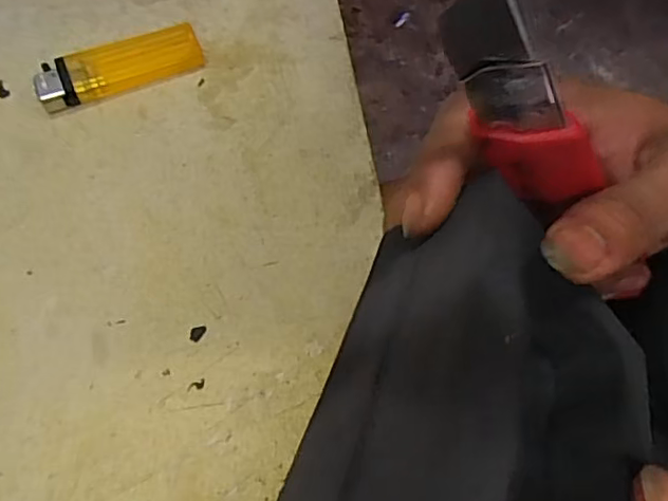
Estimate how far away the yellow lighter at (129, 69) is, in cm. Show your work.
Edges: (33, 89), (200, 44)
Actual size ≈ 8.6 cm
Size in the image = sqrt((200 - 33)^2 + (89 - 44)^2) = 173 px
Focal length ≈ 630 px
Distance = focal length * actual size / size in the image = 630 * 8.6 / 173 = 31.3 cm
